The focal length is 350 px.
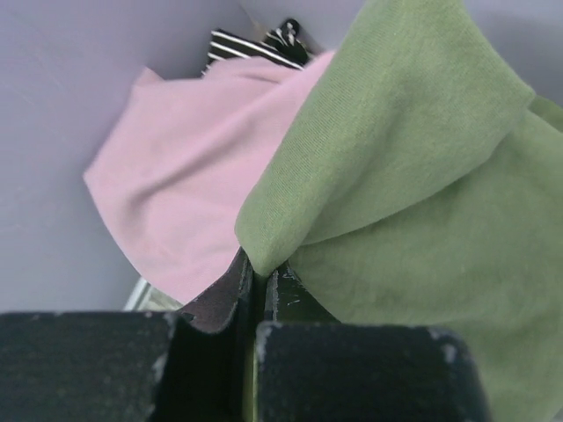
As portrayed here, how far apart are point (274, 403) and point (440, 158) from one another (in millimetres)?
124

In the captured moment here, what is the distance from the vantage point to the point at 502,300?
0.491ft

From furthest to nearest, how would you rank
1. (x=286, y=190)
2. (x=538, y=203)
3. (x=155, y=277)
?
(x=155, y=277) → (x=538, y=203) → (x=286, y=190)

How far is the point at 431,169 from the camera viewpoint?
132mm

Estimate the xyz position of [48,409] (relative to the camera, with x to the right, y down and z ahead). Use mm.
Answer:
(-19, 16, 29)

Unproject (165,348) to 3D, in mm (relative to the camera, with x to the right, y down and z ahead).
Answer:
(-11, 13, 34)

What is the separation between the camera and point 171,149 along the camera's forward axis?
245mm

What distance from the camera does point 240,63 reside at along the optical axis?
0.882 ft

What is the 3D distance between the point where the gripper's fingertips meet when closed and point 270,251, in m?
0.037

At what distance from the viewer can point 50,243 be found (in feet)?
0.929

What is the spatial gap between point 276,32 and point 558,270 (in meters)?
0.252

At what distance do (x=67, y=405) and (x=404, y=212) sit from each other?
5.62 inches

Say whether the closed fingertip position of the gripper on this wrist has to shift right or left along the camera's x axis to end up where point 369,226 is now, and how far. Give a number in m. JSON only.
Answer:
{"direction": "right", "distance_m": 0.045}

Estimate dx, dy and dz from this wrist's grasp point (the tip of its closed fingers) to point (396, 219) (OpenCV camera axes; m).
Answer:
(0.057, -0.015, 0.002)

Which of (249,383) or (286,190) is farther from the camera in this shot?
(286,190)

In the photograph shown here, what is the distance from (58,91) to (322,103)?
0.686 feet

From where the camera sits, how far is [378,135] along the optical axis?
4.54 inches

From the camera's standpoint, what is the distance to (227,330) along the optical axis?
0.205ft

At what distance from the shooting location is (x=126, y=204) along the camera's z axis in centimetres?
25.8

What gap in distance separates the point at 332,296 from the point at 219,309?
0.079 metres

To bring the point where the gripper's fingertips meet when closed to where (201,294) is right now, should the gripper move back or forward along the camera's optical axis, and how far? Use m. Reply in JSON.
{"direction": "back", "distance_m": 0.057}

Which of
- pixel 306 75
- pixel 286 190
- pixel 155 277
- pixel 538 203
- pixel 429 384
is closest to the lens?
pixel 429 384

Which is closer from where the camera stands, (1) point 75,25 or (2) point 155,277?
(1) point 75,25

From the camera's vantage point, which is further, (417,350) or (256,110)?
(256,110)

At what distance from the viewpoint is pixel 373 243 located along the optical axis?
151 millimetres

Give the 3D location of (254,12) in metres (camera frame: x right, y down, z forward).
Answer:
(-0.023, -0.180, 0.307)
